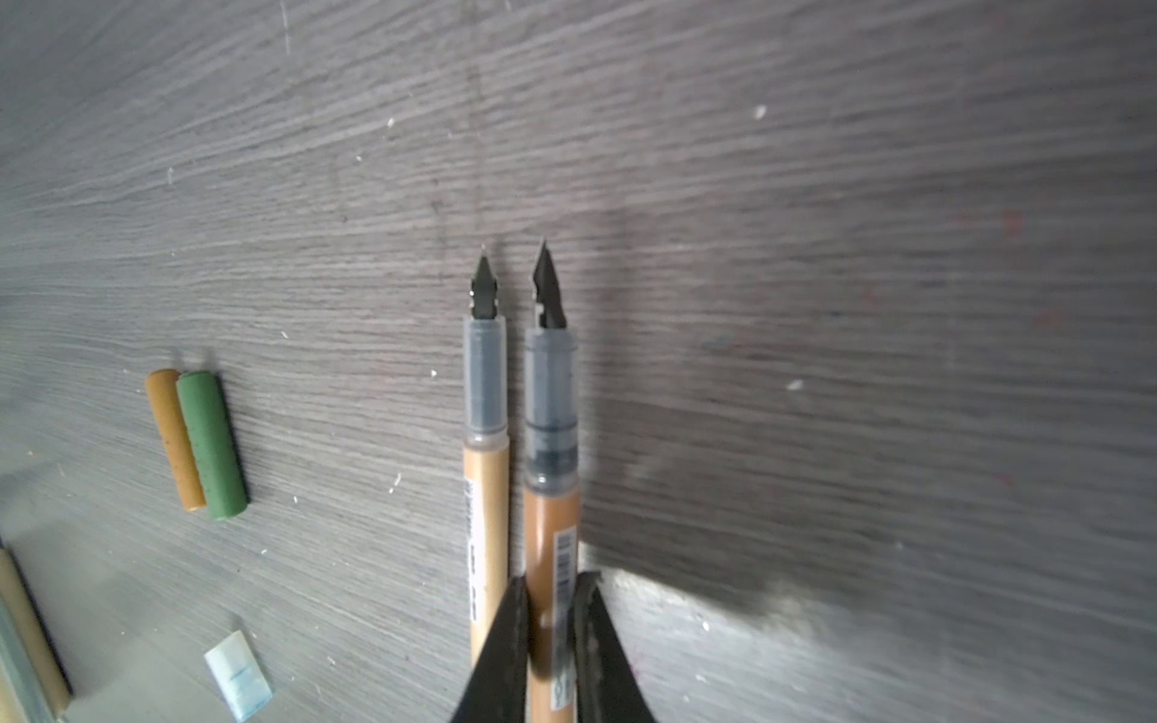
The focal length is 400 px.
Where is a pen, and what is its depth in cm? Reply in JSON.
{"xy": [484, 327], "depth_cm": 9.5}
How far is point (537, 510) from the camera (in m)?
0.083
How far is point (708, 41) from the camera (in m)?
0.072
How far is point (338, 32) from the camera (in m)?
0.106
